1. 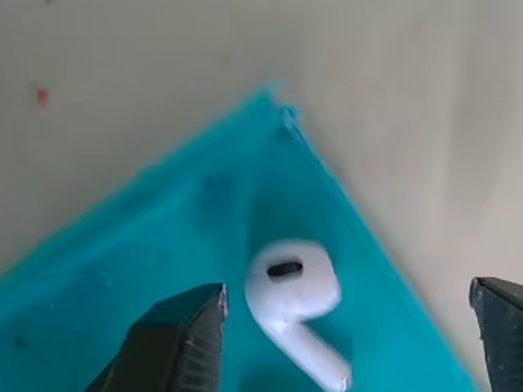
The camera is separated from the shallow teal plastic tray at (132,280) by 12.0 centimetres.
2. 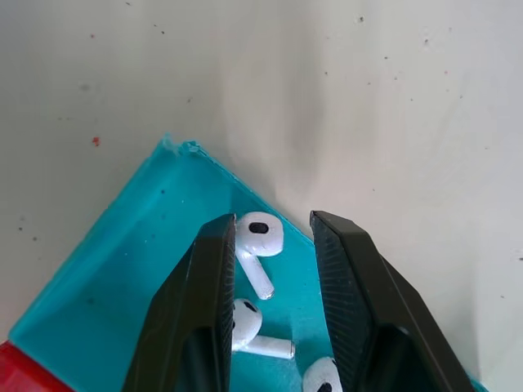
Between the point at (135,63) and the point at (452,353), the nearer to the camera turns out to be the point at (452,353).
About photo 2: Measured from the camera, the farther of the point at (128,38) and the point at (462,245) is the point at (462,245).
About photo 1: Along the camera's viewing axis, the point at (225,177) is 11.9 centimetres out.
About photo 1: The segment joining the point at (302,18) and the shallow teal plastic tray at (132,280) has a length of 6.3 centimetres.
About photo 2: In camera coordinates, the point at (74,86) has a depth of 11.1 centimetres.
